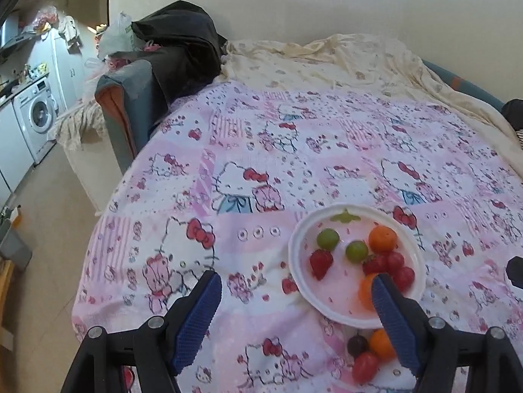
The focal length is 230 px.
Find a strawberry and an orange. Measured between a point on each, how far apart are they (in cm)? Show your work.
Strawberry: pixel (320, 261), depth ≈ 29.1 cm
Orange: pixel (383, 237), depth ≈ 31.6 cm
Offset across the image ≈ 9.8 cm
Depth offset = 31.6 - 29.1 = 2.5 cm
Distance = sqrt(offset across the image^2 + depth offset^2) = sqrt(9.8^2 + 2.5^2) = 10.1 cm
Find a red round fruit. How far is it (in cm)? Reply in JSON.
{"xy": [366, 364], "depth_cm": 19.3}
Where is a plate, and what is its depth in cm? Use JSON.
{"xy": [332, 295], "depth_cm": 28.0}
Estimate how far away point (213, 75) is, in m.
0.88
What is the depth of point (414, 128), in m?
0.64
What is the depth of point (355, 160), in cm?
47.6
